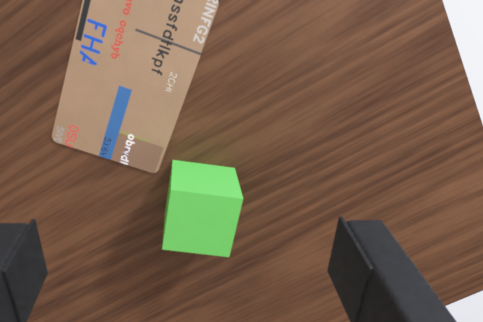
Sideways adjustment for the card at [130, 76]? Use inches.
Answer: Roughly 1.0in left for the card at [130, 76].
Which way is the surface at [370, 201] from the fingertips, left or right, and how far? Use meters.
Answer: Around 0.097m right.
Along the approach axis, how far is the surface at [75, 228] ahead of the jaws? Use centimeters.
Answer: It's 8.7cm.
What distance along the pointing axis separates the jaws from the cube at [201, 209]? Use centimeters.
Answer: Roughly 5.7cm ahead of the tips.
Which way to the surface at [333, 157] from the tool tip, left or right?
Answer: Right, judging by the image.
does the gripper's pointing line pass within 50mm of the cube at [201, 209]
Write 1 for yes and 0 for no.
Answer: 1
